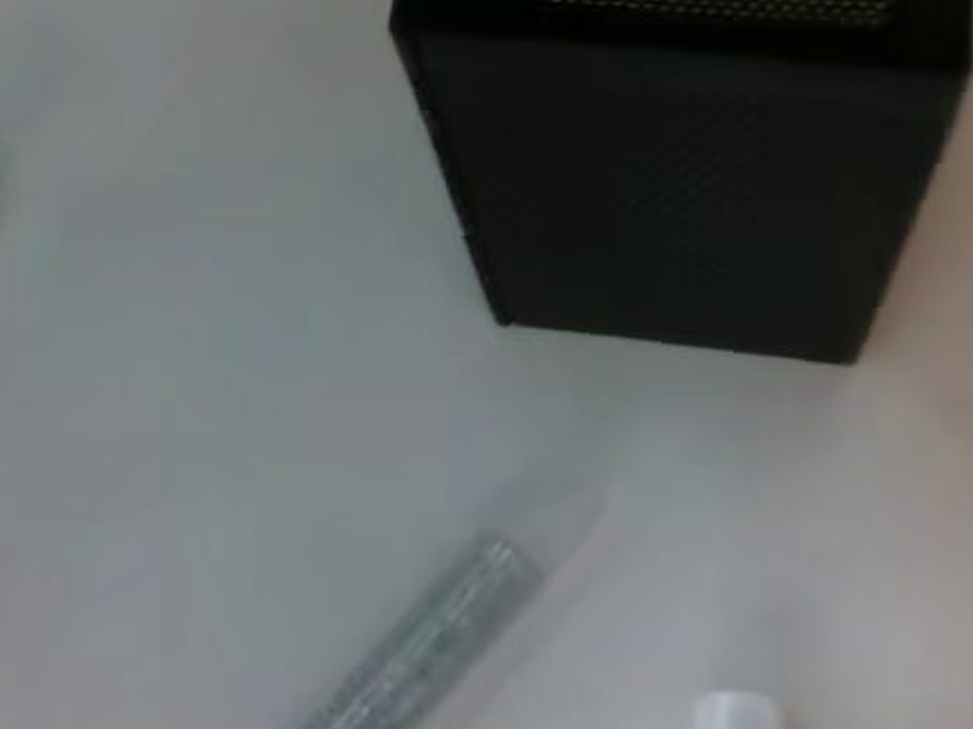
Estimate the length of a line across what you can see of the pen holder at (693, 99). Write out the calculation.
Actual span ≈ 7.0 cm
Edges: (404, 64), (964, 86)
Span in the image = √((964 − 404)² + (86 − 64)²) = 560 px
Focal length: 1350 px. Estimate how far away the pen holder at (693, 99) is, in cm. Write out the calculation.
Distance from the camera = focal length × actual span / span in the image = 1350 × 7.0 / 560 = 16.9 cm
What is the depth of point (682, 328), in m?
0.26
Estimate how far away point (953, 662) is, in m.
0.24
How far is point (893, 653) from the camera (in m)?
0.24
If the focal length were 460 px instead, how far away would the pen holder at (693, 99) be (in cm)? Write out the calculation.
Distance from the camera = focal length × actual span / span in the image = 460 × 7.0 / 560 = 5.8 cm
